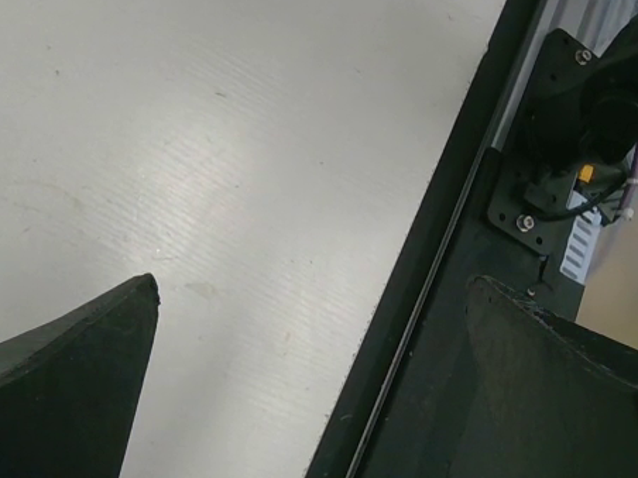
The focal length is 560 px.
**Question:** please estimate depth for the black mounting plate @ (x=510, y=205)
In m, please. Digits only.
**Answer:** 0.437

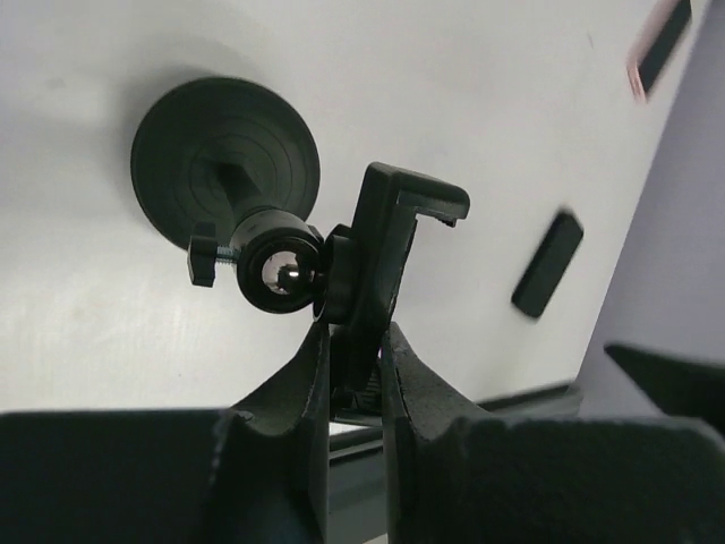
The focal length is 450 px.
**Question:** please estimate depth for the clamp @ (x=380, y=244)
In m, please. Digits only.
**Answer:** 0.127

